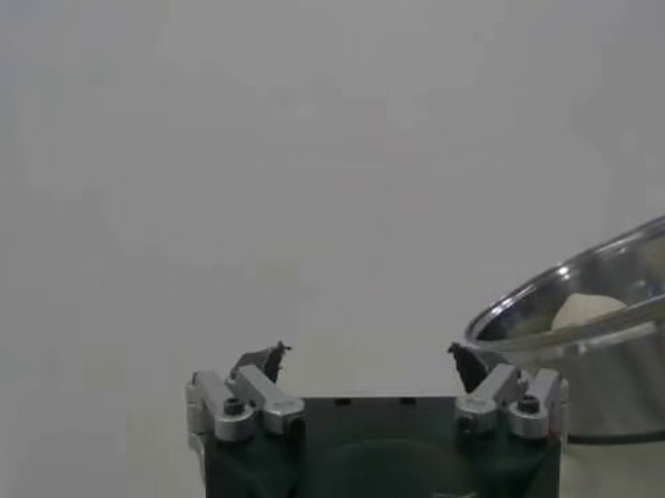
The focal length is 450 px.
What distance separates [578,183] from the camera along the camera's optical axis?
727 mm

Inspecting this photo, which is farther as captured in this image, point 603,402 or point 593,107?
point 593,107

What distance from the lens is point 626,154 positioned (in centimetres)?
75.0

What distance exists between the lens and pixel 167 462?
572 millimetres

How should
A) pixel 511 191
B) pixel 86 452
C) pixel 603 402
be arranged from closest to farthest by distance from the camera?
pixel 603 402 → pixel 86 452 → pixel 511 191

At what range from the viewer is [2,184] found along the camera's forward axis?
0.58m

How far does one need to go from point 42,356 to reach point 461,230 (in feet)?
1.97

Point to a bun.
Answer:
[585,310]

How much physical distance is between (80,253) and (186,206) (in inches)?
5.79

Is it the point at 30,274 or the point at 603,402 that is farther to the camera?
the point at 30,274

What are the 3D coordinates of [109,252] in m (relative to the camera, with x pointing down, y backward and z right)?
(0.005, -0.593, -0.294)

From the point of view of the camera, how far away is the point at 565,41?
0.77m

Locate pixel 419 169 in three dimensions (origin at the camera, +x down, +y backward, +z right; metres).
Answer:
(-0.121, -0.683, 0.133)

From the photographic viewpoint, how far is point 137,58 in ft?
2.07

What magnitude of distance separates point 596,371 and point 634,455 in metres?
0.05

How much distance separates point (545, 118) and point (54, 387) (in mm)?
826

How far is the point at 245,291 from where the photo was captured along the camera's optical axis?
24.14 inches

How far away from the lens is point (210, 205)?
2.032ft
